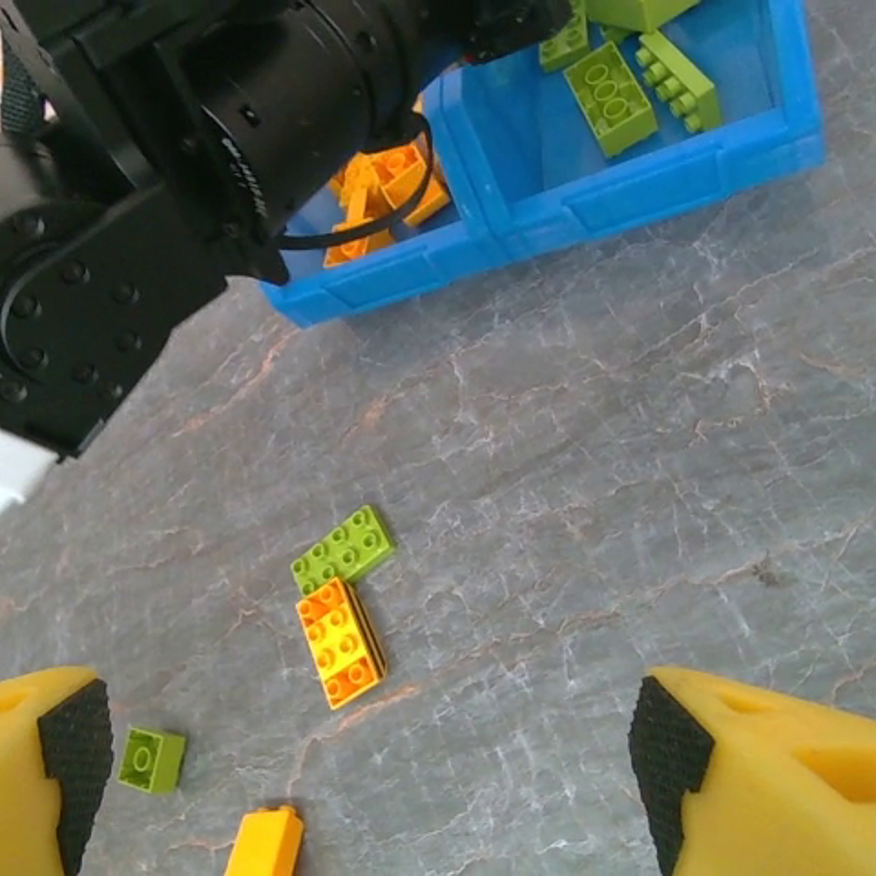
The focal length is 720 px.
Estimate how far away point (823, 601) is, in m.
0.29
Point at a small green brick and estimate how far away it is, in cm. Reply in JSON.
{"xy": [356, 546], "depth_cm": 41.2}
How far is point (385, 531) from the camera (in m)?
0.41
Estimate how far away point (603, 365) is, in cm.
37.7
